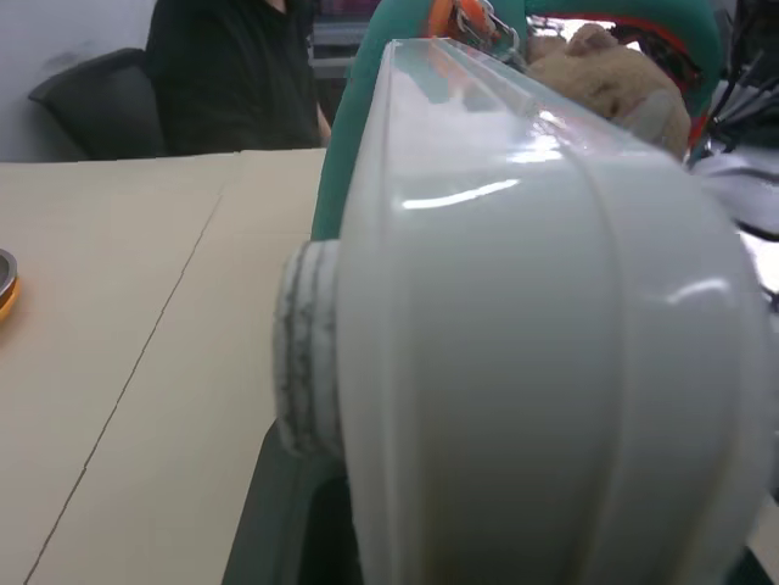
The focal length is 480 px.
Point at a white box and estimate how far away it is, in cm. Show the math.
Pixel: (536, 341)
Endpoints: (338, 311), (767, 311)
Size in pixels = 767 - 338 = 429 px
Real size ≈ 4.2 cm
Depth = focal length × real size / size in pixels = 480 × 4.2 / 429 = 4.7 cm
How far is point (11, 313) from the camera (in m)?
0.42
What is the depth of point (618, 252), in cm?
4.6
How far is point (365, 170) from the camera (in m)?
0.06
